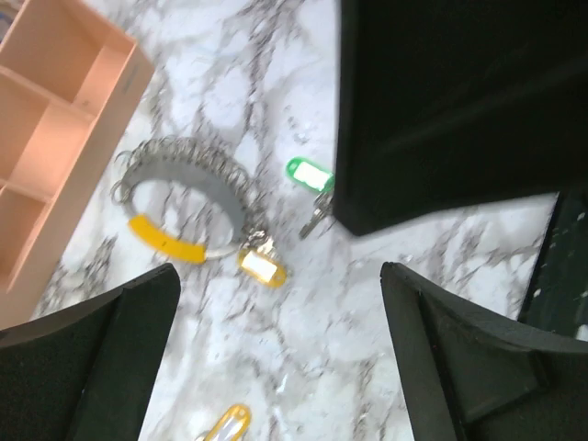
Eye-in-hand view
The left/right gap between the gripper fingers and the yellow grip @ (193,253) measures 8.9 cm to the left.
For the fingers to line up with the green-tagged key, the hand should shift 1.5 cm to the right.
To be level with the green-tagged key, the gripper must still advance 18.1 cm.
Seen from the wrist camera, the yellow tag @ (233,423) is offset from the fingertips by 4.9 cm to the left.
In the pointing direction, the distance still to close between the jaws and the yellow grip @ (193,253) is 11.5 cm.
